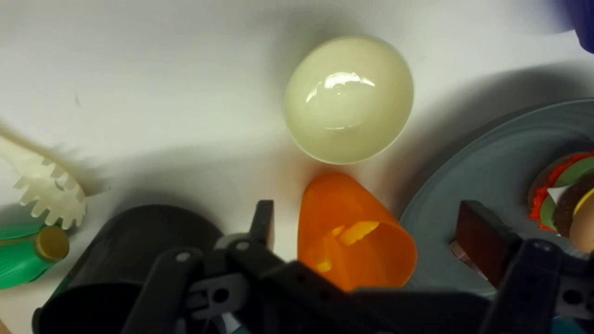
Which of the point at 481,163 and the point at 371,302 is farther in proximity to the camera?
the point at 481,163

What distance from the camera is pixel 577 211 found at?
0.255 m

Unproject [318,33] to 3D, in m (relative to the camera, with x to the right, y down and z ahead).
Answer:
(0.013, -0.088, 0.223)

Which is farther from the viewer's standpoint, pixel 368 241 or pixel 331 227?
pixel 368 241

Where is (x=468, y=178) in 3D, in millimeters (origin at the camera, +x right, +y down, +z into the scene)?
(143, 9, 285)

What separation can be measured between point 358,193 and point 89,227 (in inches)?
8.49

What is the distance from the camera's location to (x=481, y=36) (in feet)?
0.775

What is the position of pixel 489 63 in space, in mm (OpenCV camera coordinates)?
(138, -76, 246)

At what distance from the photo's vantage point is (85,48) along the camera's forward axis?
211 mm

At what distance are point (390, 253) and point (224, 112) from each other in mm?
155

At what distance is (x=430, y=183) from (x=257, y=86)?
15.1cm

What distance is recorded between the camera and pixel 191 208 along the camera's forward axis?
0.910 ft

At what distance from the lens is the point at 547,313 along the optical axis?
3.09 inches

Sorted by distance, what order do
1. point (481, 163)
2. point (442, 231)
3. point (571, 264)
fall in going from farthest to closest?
point (442, 231), point (481, 163), point (571, 264)

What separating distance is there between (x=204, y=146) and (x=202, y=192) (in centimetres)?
4.1

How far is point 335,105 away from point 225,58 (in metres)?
0.079

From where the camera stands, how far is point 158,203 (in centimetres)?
27.2

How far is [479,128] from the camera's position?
0.271 m

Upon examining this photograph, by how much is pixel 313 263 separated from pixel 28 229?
8.08 inches

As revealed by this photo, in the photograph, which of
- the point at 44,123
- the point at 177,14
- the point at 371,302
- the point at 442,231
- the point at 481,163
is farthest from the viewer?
the point at 442,231

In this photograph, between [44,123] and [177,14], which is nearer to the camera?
[177,14]

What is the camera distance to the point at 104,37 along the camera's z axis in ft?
0.686

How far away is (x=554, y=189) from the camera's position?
0.270 metres
